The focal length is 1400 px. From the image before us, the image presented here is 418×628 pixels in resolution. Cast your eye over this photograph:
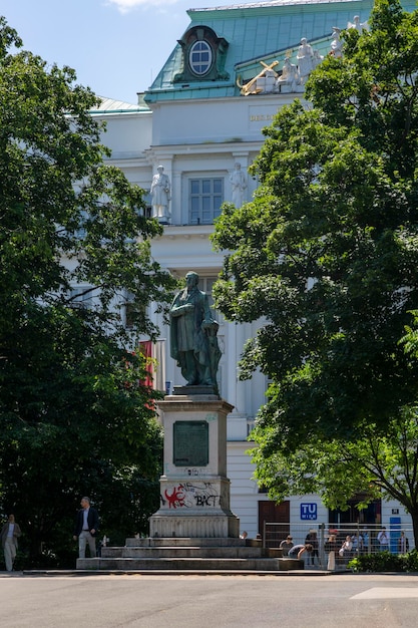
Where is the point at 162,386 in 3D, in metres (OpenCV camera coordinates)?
(-1.78, 2.80, 54.09)

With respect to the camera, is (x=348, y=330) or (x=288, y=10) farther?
(x=288, y=10)

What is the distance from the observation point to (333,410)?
3212 cm

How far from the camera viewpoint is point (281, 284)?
111 feet

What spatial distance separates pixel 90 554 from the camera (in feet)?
99.3

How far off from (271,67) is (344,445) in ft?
86.0

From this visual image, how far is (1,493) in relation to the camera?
3672cm

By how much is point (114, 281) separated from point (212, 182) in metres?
25.0

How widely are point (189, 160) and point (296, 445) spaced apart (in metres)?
29.2

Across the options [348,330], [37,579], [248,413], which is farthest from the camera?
[248,413]

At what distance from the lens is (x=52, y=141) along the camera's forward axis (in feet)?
120

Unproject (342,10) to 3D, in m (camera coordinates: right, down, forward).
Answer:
(5.96, -13.55, 62.75)

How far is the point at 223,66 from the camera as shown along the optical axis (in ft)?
206

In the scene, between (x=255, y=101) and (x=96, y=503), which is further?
(x=255, y=101)

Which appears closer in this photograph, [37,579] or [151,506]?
[37,579]

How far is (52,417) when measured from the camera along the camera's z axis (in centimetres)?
3381

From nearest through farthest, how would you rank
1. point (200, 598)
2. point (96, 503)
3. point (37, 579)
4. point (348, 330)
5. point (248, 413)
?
point (200, 598)
point (37, 579)
point (348, 330)
point (96, 503)
point (248, 413)

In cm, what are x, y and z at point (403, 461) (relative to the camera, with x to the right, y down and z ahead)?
(564, 429, 4072)

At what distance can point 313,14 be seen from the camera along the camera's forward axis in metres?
63.5

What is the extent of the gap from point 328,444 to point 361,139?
9346mm

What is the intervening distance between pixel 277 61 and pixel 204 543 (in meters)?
37.8

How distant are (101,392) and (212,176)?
28982mm

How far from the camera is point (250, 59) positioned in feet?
201
